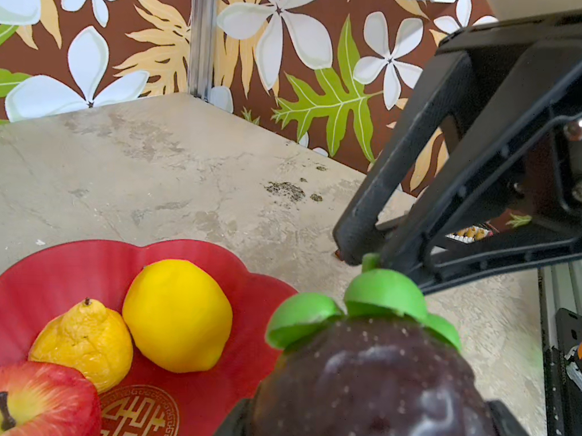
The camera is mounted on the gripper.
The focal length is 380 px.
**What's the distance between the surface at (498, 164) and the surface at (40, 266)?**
approximately 32.1 cm

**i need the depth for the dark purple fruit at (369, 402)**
approximately 6.6 cm

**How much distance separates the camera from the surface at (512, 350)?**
approximately 37.7 cm

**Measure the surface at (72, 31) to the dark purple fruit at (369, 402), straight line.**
approximately 71.1 cm

